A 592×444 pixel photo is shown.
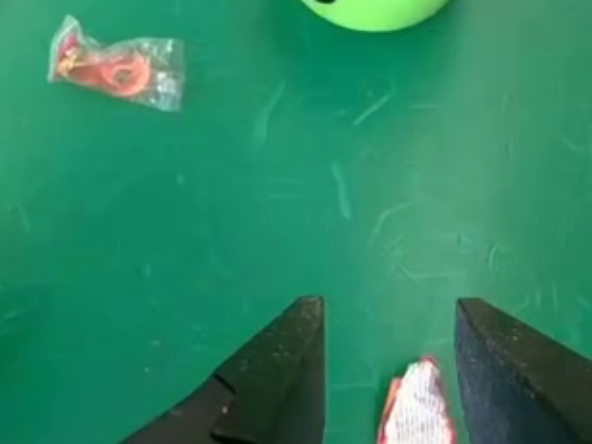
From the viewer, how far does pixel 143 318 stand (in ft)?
1.094

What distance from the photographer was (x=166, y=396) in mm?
327

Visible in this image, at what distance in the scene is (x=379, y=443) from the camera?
30.8 cm

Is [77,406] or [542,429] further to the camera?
[77,406]

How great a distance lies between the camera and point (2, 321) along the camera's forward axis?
33.6 centimetres

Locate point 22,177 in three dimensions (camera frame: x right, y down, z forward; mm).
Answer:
(-148, -24, 346)

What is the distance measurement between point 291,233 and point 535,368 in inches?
10.33

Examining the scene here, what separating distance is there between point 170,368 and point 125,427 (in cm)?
3.7

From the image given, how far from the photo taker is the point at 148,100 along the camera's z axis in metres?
0.348

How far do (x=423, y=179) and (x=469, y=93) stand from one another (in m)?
0.057

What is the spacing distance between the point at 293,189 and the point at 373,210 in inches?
1.78

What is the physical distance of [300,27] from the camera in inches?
13.85

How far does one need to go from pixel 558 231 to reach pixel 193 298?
0.200m

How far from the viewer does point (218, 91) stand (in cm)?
34.9

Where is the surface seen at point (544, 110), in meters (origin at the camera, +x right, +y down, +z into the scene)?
(0.140, -0.063, 0.340)

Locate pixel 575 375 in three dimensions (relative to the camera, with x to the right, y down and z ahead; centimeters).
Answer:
(3.4, 1.9, 7.3)

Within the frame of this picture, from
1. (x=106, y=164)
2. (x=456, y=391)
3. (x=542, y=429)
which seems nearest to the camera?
(x=542, y=429)

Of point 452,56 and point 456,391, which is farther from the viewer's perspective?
point 452,56

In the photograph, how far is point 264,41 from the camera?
0.352m

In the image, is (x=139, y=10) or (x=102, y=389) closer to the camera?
(x=102, y=389)

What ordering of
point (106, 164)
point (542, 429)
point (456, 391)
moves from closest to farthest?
point (542, 429)
point (456, 391)
point (106, 164)

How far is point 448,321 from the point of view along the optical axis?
32.7 centimetres

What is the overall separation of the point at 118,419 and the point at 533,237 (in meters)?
0.239
